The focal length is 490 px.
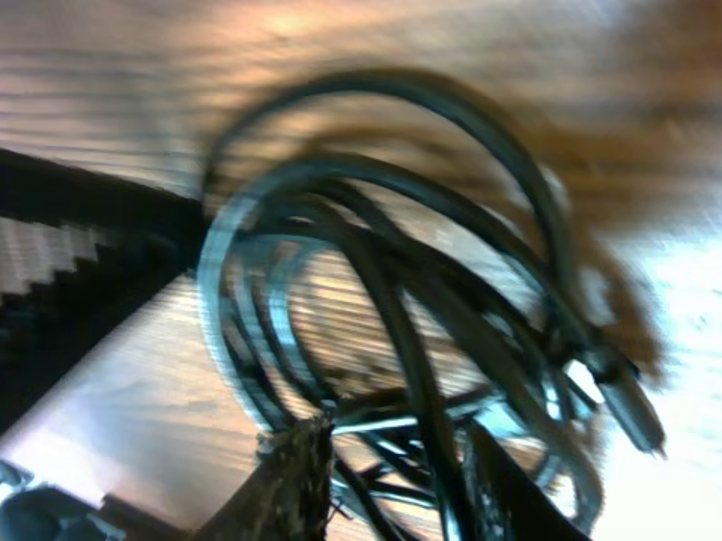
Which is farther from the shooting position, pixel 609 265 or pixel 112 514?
pixel 112 514

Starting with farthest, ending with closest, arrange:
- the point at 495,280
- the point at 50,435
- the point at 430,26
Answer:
the point at 50,435, the point at 495,280, the point at 430,26

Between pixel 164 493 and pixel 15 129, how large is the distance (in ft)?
0.904

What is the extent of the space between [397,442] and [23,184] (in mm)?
107

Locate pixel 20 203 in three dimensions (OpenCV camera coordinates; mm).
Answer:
(-61, -12, 93)

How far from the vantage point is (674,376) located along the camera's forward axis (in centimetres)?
10.0

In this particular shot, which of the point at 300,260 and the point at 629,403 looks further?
the point at 300,260

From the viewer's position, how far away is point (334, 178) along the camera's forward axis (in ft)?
0.352

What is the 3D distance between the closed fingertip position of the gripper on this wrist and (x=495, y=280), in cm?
4.1

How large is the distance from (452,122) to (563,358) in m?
0.054

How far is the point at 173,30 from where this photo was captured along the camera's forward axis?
0.112 meters

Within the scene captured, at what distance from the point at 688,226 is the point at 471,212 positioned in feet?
0.127

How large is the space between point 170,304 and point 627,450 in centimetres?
15.8

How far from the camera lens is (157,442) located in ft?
0.956

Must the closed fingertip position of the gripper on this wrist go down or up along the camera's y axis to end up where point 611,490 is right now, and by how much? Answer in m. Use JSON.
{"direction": "down", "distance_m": 0.027}

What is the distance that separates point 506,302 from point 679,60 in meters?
0.054

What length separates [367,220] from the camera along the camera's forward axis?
0.346ft

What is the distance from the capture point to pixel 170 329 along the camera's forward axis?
0.651 feet

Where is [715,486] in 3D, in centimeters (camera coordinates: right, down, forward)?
(8.6, 5.3, 11.2)

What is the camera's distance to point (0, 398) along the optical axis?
0.311ft

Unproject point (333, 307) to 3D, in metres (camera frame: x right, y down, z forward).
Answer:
(-0.007, 0.010, 0.137)

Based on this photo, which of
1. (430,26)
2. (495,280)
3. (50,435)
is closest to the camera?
(430,26)

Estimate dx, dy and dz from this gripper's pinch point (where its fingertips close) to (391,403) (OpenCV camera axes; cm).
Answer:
(0.1, 0.2, 4.1)

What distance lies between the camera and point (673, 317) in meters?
0.092

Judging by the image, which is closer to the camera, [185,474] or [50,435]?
[185,474]

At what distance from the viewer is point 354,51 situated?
0.307 ft

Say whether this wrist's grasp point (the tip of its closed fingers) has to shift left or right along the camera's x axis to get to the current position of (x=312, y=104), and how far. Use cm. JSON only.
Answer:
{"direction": "left", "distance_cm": 1.8}
